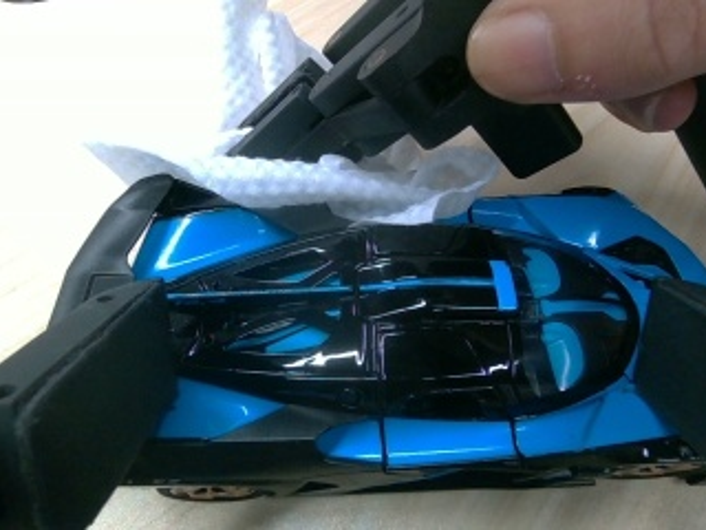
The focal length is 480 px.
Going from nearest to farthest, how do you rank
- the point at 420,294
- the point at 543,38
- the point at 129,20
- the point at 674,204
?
the point at 543,38
the point at 420,294
the point at 674,204
the point at 129,20

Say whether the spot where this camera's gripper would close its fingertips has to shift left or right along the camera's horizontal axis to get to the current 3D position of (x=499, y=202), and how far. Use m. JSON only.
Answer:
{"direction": "right", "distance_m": 0.022}

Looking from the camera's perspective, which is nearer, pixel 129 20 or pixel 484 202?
pixel 484 202

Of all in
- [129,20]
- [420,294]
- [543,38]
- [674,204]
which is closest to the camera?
[543,38]

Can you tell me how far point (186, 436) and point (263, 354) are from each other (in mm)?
19

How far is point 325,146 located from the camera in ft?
0.381

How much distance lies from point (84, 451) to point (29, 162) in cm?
14.2

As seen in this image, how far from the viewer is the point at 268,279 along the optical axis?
0.308 feet

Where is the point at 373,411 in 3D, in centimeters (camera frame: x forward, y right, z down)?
(8.2, 0.4, 2.5)

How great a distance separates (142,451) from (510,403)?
0.210ft

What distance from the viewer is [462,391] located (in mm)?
83

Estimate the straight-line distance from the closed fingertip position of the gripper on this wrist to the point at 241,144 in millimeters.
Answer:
57

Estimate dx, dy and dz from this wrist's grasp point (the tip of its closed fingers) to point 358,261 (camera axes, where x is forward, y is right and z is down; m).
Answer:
(-0.019, -0.010, -0.008)

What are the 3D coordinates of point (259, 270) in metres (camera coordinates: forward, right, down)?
(0.095, -0.018, 0.001)

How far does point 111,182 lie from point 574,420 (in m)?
0.152

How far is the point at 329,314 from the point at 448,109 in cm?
4.5

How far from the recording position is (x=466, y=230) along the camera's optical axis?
99 millimetres

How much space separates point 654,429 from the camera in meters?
0.081

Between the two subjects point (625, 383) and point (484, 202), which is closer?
point (625, 383)

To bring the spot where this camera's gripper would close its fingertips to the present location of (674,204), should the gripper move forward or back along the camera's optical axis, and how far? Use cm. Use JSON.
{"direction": "forward", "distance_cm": 3.6}

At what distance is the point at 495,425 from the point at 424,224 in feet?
0.137

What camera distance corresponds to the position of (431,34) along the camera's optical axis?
0.084 metres

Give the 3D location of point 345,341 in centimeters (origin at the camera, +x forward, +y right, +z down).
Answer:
(8.8, -0.1, 1.4)

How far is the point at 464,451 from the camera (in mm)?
88

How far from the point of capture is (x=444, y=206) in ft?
0.340

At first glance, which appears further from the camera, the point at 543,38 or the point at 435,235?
the point at 435,235

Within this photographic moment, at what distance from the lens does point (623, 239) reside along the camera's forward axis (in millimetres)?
100
